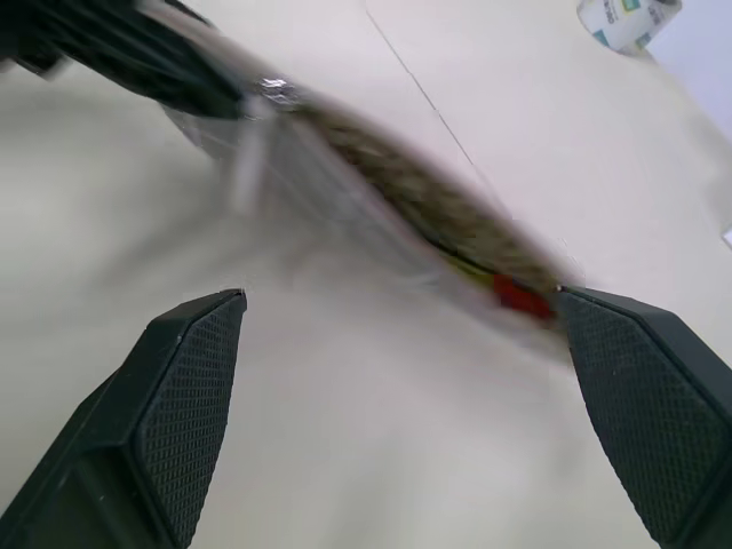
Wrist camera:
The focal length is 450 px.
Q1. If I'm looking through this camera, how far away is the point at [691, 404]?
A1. It's about 6.1 centimeters away.

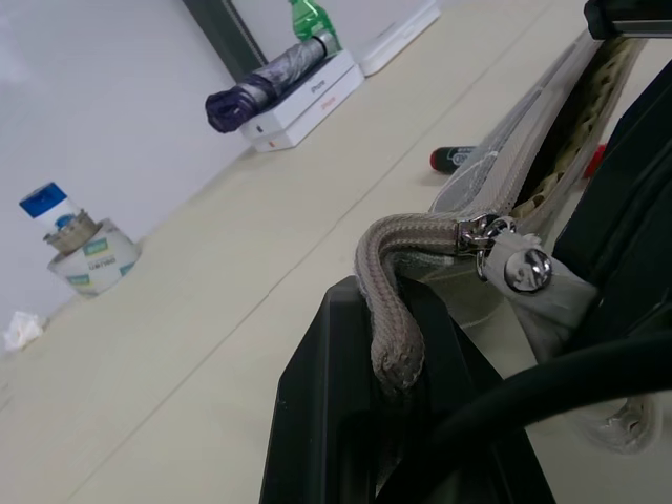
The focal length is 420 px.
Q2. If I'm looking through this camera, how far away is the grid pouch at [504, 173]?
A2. It's about 9.7 centimeters away.

